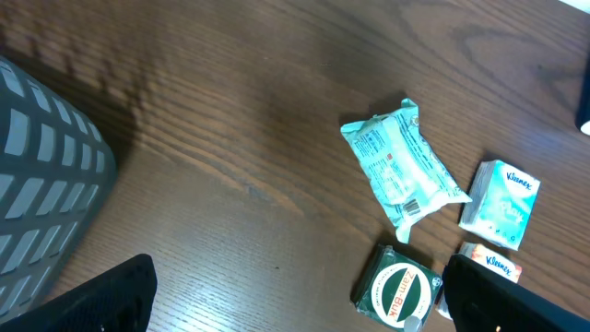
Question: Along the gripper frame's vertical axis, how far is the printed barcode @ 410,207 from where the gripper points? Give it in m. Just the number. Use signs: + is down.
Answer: +0.081

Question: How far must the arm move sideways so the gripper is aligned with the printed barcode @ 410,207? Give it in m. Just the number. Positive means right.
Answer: +0.104

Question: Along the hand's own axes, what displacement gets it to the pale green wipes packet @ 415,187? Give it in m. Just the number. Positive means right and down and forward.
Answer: (+0.107, +0.065, +0.165)

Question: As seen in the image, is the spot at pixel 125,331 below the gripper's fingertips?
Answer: yes

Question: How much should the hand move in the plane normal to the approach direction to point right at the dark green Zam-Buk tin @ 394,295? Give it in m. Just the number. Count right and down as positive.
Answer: (+0.087, +0.149)

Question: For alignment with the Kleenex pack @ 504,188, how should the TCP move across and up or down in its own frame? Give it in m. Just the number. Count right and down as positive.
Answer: (+0.200, +0.073)

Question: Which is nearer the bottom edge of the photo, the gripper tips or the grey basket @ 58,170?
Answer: the gripper tips

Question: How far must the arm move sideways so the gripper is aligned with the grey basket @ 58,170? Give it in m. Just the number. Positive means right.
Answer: -0.144

